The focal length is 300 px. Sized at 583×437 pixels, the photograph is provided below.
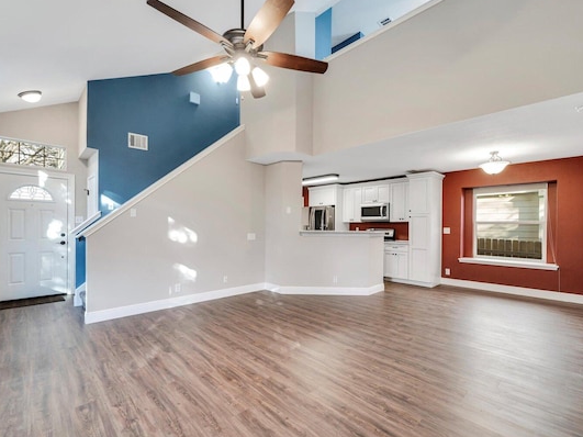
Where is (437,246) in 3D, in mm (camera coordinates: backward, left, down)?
(-6356, -3167, 615)

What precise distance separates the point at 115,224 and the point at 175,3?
2.84 metres

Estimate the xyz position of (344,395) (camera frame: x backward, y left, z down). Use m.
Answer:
(-2.21, -0.40, 1.34)

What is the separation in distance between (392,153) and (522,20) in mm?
2165

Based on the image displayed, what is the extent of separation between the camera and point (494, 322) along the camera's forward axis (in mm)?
3890

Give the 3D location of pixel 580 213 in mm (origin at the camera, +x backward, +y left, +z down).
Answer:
(-4805, -4768, -75)

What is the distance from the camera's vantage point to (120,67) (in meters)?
4.93

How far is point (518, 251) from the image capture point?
5.66 m

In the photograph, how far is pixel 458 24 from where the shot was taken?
10.8 feet

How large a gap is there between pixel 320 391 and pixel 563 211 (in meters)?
5.40

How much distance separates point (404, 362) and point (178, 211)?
3.73 meters

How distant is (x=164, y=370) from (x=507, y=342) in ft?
11.8

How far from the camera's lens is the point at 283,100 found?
498 cm

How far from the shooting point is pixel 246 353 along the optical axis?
2983 mm

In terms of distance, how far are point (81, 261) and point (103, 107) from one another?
270cm

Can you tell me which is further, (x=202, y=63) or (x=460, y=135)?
(x=460, y=135)

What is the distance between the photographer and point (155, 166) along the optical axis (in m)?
5.89

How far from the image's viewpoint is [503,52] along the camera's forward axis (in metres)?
2.99

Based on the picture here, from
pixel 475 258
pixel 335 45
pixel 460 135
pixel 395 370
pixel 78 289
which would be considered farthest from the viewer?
pixel 335 45

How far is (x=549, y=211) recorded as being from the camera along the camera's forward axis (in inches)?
208

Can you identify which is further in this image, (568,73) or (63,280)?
(63,280)

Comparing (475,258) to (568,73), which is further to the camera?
(475,258)

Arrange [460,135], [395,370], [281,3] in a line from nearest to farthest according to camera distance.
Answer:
[281,3]
[395,370]
[460,135]
